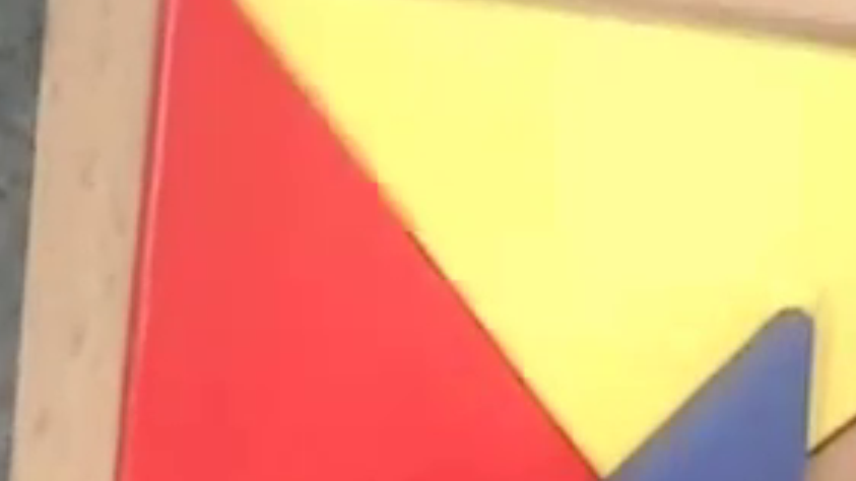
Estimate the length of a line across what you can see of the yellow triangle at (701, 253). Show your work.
Real size ≈ 3.6 cm
Edge pixels: (681, 398), (734, 31)
Apparent size = sqrt((734 - 681)^2 + (398 - 31)^2) = 371 px
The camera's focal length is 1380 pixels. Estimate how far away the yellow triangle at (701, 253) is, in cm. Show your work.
Distance = focal length * real size / apparent size = 1380 * 3.6 / 371 = 13.4 cm
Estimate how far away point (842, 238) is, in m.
0.134
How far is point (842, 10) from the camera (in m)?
0.129
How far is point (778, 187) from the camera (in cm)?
13.3
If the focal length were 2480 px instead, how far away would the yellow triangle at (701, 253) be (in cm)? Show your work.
Distance = focal length * real size / apparent size = 2480 * 3.6 / 371 = 24.1 cm
